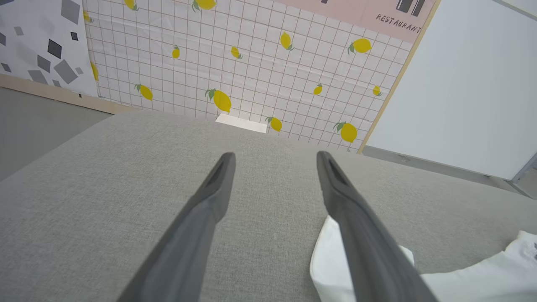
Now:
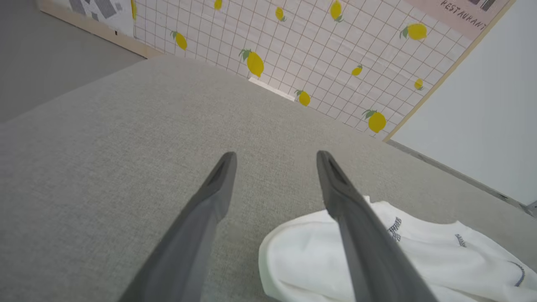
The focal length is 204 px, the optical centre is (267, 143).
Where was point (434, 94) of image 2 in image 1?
[394, 96]
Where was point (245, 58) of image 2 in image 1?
[211, 98]
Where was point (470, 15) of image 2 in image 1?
[404, 22]
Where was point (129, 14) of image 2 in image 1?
[91, 76]
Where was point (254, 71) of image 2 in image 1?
[222, 108]
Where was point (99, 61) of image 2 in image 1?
[65, 125]
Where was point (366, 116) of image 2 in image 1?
[338, 129]
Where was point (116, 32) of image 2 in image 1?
[80, 95]
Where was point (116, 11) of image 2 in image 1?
[77, 76]
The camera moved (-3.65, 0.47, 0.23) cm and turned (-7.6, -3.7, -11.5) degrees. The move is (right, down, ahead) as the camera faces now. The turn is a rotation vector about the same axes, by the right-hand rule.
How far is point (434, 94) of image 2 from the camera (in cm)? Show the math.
Same point in image 1: (394, 96)
Lens distortion: small
Corrected for the turn = (394, 96) rotated by (7.6, 3.7, 11.5) degrees = (428, 94)
Disparity in x = 428 - 434 = -6 px, too small to triangulate
Depth by eye ~ 93.3 cm
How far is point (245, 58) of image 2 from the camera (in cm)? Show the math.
Same point in image 1: (211, 98)
Lens distortion: small
Corrected for the turn = (211, 98) rotated by (7.6, 3.7, 11.5) degrees = (236, 60)
Disparity in x = 236 - 245 = -9 px, too small to triangulate
Depth by eye ~ 85.7 cm
